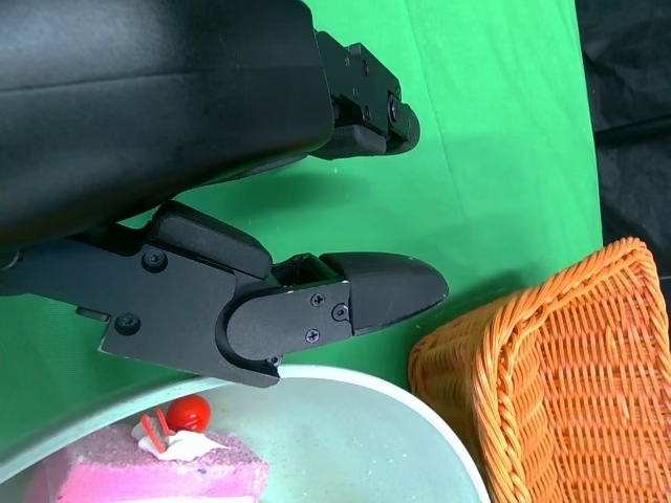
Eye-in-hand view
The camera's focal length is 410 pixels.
1. The point at (x=524, y=94) from the point at (x=384, y=183), distance? Use centimeters. Roughly is fine. Just the number.
18
2. how far away is the point at (x=278, y=235) from the camera in this shot
Use centimeters. Roughly is fine. Just the number.
21
3. Please tell me the depth of the point at (x=524, y=94) as seen from the camera. Use centimeters. Roughly is fine. Just the number.
34
4. Checking: how far is the point at (x=463, y=46) from the point at (x=439, y=376)? Use centimeters. Roughly is fine. Just the number.
23
5. How far is the point at (x=526, y=62) from where the picture was taken? Use centimeters. Roughly is fine. Just the number.
34
